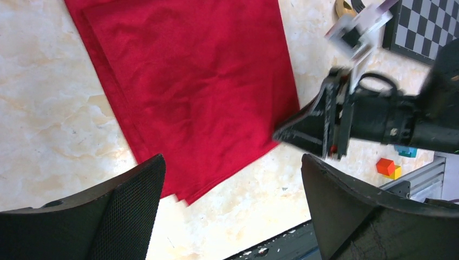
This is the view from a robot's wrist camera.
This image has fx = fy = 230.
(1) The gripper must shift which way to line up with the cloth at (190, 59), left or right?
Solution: Left
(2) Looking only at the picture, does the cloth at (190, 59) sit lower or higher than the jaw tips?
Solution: Higher
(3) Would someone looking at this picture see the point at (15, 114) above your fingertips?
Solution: Yes
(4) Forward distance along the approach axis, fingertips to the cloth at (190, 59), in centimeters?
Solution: 16 centimeters
